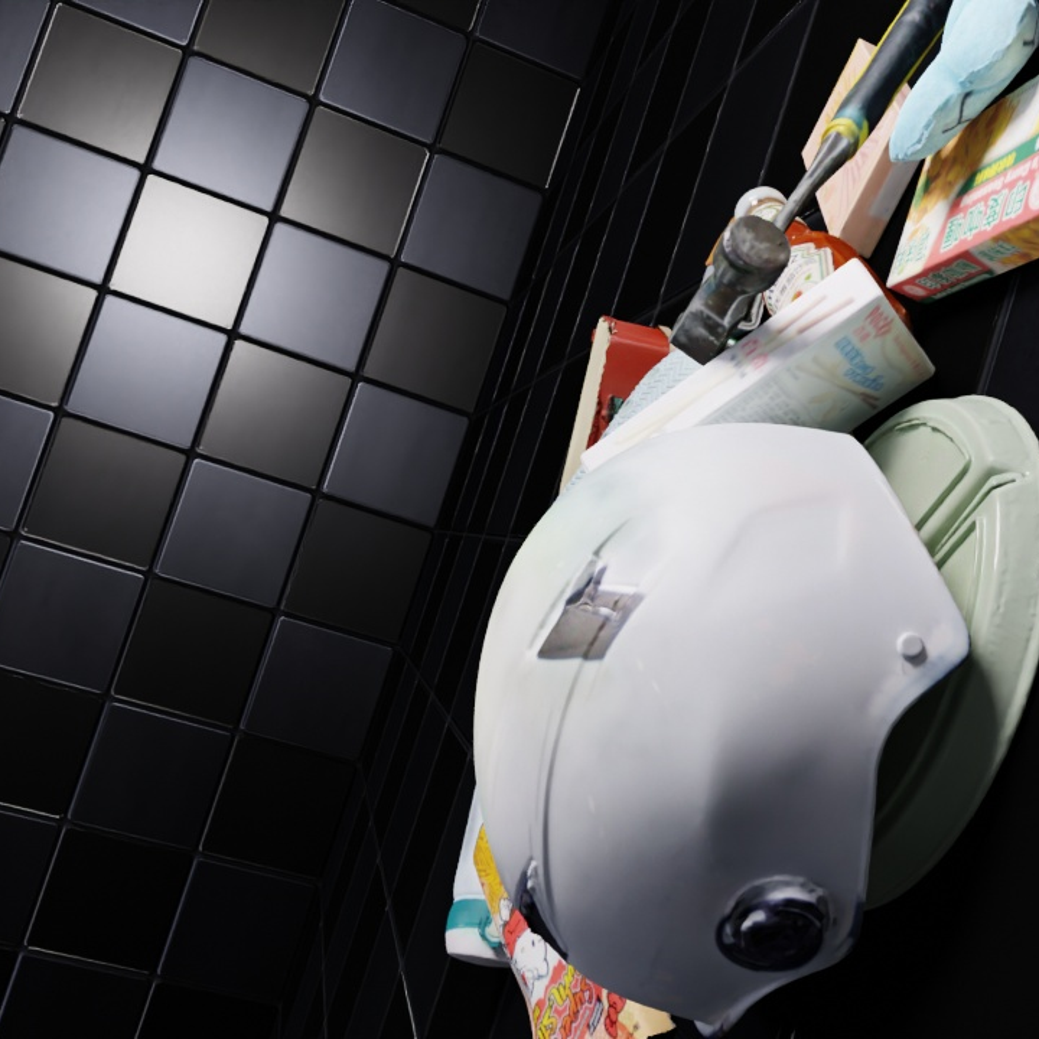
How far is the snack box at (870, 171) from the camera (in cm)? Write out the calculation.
Endpoints: (905, 82), (828, 234)
Actual size ≈ 10.4 cm
Apparent size = √((905 − 828)² + (234 − 82)²) = 170 px
Focal length ≈ 1320 px
Depth = focal length × actual size / apparent size = 1320 × 10.4 / 170 = 80.8 cm
